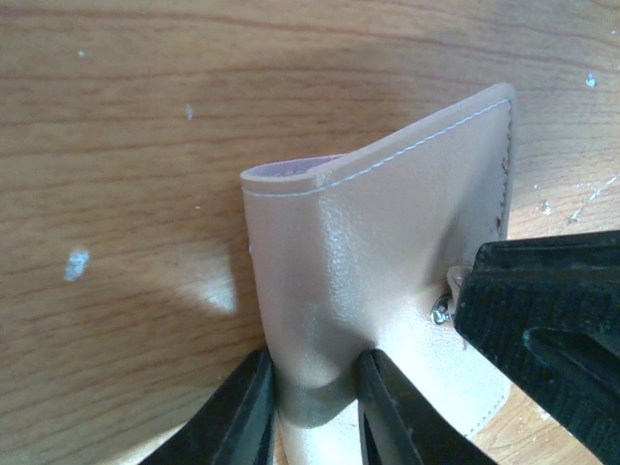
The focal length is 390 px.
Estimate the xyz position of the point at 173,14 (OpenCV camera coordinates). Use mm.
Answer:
(-24, -38, 66)

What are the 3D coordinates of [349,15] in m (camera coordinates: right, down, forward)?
(0.008, -0.047, 0.083)

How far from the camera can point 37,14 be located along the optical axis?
0.057m

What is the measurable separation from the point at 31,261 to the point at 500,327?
3.50 inches

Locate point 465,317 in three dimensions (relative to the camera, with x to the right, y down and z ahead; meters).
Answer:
(0.034, 0.019, 0.084)

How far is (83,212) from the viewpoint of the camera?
0.221 feet

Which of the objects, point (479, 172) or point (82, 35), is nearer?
point (82, 35)

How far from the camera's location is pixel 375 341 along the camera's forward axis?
0.295 ft

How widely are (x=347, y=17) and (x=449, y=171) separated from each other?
4.1 cm

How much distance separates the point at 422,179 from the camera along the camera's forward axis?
0.083 meters

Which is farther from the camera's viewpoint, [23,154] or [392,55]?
[392,55]

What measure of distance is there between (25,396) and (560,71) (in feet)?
0.551

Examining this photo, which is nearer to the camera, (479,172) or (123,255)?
(123,255)

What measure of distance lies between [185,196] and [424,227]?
53 millimetres

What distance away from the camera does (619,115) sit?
0.505 feet

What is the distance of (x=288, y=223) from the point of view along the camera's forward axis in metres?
0.068

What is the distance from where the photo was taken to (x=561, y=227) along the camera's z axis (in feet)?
0.507

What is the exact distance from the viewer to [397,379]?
0.074 meters

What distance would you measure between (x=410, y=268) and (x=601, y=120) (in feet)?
0.385

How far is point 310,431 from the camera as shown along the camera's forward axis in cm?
8.9

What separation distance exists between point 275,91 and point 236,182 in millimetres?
20
